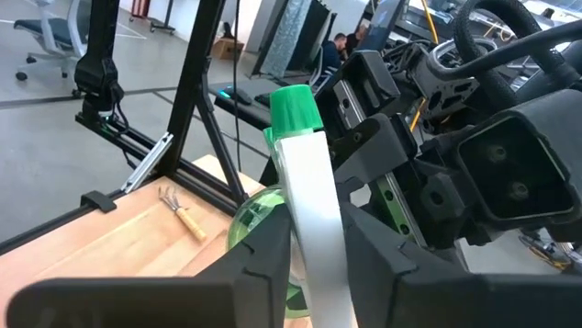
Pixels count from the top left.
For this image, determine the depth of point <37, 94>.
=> 2302 mm.
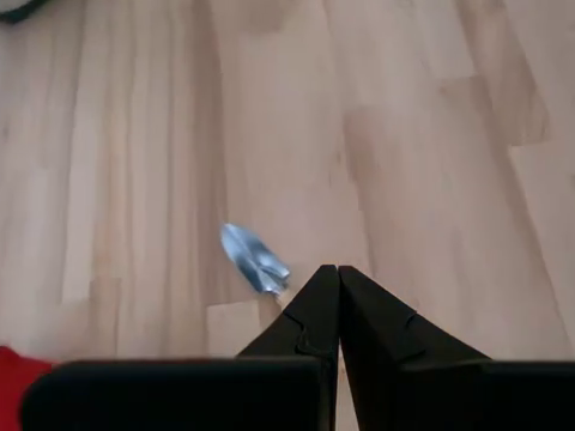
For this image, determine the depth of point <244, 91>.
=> 379 mm.
